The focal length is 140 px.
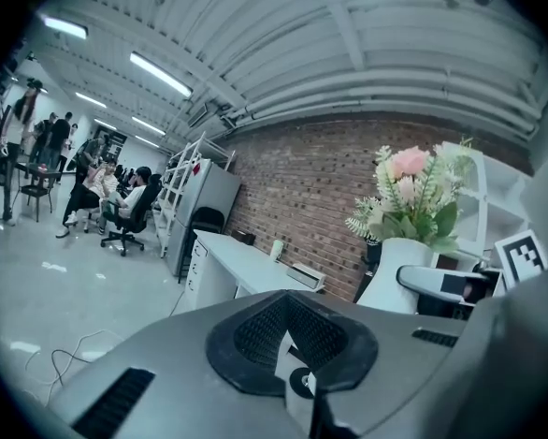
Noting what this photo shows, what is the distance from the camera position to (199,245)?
4.104 feet

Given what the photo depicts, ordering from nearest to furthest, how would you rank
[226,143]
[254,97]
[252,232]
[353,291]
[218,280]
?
[353,291], [218,280], [252,232], [254,97], [226,143]

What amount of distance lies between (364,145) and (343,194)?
1.732 feet

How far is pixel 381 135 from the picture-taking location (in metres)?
0.991

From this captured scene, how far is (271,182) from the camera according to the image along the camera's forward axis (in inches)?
65.67

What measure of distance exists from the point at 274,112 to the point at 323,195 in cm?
138.8

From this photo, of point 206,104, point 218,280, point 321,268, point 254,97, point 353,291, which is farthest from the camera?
point 206,104

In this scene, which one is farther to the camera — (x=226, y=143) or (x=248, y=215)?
(x=226, y=143)

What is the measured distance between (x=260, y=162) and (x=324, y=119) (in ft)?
3.251

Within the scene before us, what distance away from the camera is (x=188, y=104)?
2.405 meters

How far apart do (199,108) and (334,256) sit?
379.4cm

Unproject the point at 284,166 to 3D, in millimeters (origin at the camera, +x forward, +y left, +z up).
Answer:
(1603, -123, 630)

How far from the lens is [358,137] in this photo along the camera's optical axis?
3.692 feet

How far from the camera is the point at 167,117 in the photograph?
3.098 m

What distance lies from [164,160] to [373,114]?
7348 mm

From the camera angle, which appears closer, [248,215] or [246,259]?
[246,259]

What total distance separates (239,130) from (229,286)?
9.238ft

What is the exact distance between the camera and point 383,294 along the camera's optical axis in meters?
0.124

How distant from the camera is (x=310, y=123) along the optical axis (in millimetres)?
1525

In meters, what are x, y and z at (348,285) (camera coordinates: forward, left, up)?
(0.927, -0.562, -0.506)

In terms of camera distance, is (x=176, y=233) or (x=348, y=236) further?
(x=176, y=233)

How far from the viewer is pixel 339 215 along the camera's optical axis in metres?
1.100

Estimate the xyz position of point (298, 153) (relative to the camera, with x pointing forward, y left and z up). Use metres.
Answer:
(1.518, -0.278, 0.764)
